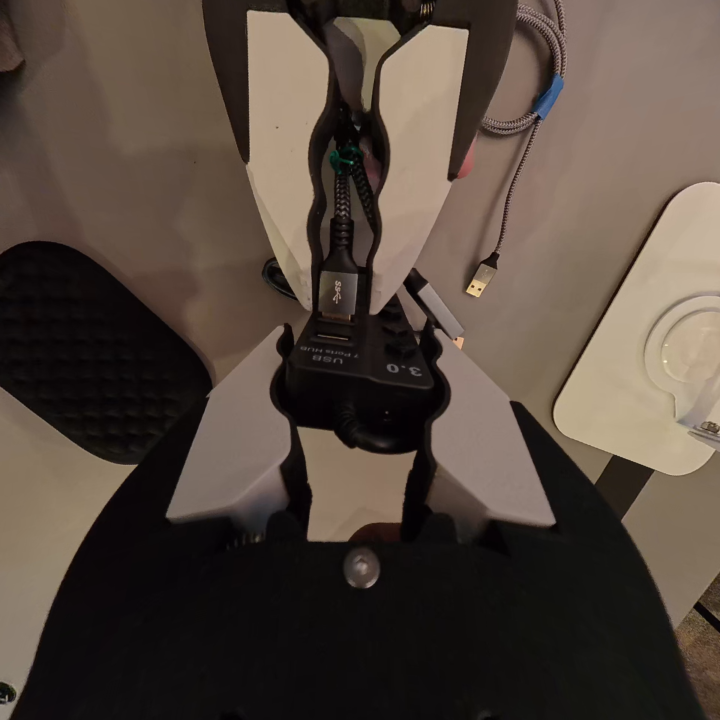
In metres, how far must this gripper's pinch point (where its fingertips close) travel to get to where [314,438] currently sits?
0.159

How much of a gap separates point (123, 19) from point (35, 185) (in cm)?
13.1

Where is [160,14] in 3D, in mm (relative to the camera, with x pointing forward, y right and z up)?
(204, -135, 233)

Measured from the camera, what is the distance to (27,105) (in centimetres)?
21.3

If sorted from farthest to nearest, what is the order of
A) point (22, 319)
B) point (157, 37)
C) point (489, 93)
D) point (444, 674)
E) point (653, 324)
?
point (653, 324) → point (22, 319) → point (157, 37) → point (489, 93) → point (444, 674)

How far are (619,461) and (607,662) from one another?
0.337m

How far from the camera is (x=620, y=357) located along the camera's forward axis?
263 millimetres

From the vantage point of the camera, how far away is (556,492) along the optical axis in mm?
66

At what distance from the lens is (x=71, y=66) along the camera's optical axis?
8.22 inches

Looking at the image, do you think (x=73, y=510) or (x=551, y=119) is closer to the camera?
(x=551, y=119)

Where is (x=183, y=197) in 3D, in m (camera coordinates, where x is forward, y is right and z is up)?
(0.230, -0.134, 0.124)

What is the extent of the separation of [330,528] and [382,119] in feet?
1.054

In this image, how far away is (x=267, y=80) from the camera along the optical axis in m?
0.098

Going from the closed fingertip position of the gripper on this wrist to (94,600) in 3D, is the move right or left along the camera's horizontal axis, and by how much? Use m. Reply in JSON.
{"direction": "left", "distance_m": 0.043}

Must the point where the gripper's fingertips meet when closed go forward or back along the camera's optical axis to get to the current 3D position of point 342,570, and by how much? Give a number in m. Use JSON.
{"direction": "back", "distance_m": 0.103}

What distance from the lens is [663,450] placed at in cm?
28.5

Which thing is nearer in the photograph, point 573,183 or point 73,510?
point 573,183

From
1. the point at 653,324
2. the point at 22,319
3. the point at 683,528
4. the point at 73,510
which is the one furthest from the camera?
the point at 683,528

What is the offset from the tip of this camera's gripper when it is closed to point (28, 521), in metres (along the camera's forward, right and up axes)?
(0.137, -0.318, -0.169)

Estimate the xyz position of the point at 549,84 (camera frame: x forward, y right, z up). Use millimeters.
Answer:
(211, 132, 192)

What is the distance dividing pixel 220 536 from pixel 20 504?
38.5 centimetres

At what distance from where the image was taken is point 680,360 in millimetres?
257

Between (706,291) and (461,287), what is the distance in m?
0.204

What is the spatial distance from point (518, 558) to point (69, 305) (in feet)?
1.018

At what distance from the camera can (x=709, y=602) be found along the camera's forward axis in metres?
1.298

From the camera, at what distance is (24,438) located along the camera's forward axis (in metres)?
0.270
